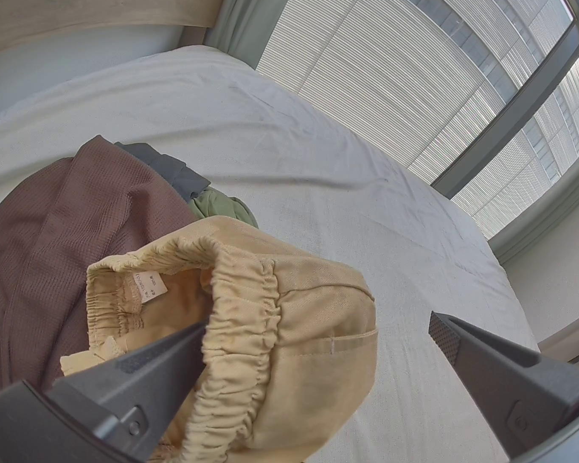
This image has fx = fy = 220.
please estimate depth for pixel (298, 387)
8.2 centimetres

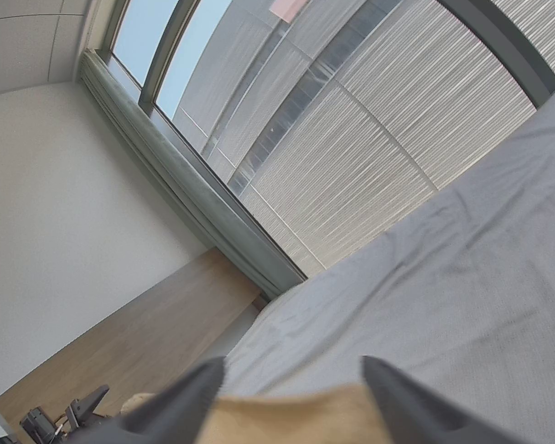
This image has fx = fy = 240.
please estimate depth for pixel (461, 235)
37.3 centimetres

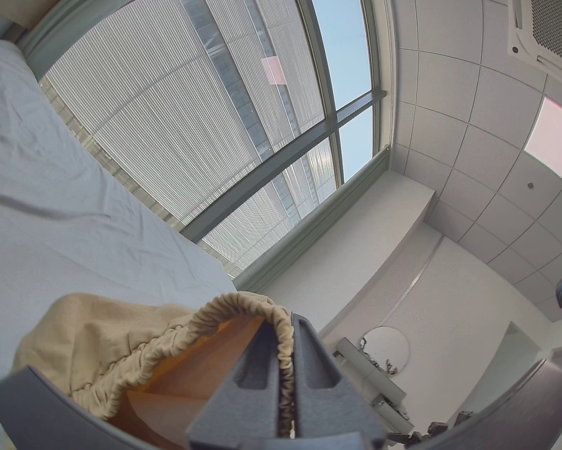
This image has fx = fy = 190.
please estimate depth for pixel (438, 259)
230.8 centimetres

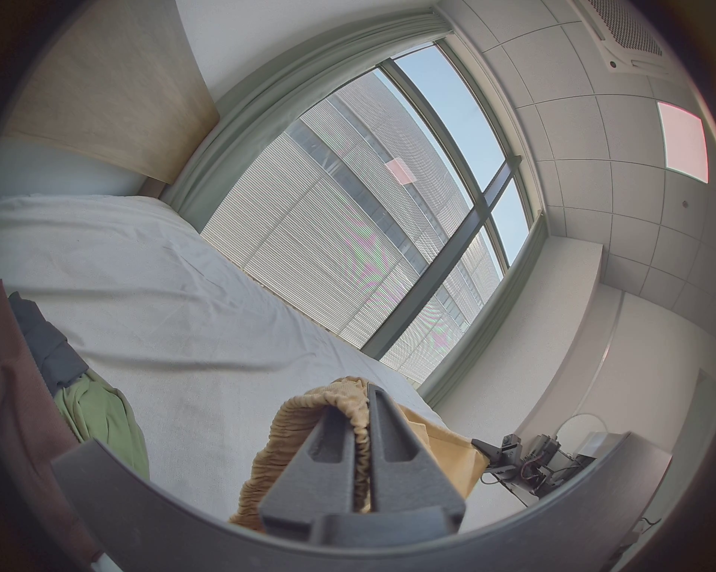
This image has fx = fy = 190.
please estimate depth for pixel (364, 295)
135.9 centimetres

